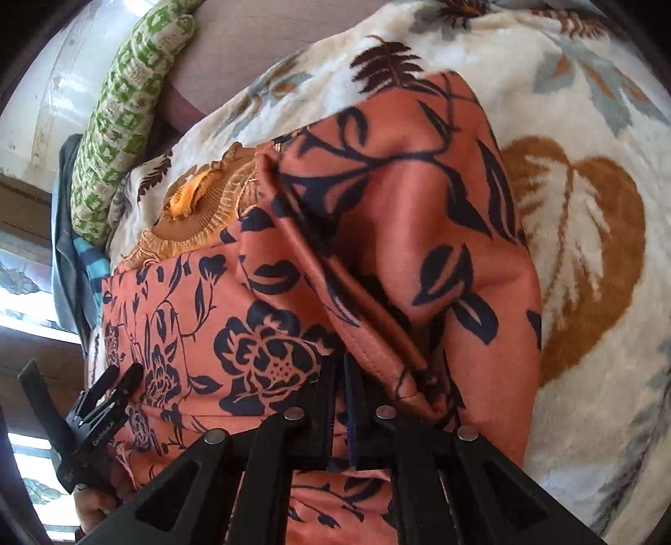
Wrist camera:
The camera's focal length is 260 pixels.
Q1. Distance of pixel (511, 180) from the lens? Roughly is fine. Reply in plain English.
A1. 10 cm.

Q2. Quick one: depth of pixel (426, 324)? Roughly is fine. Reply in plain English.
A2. It's about 9 cm away.

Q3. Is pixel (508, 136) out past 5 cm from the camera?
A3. yes

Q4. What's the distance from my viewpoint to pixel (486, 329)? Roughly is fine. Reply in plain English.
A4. Depth: 8 cm.

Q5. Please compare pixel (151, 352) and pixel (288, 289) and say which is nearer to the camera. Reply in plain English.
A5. pixel (288, 289)

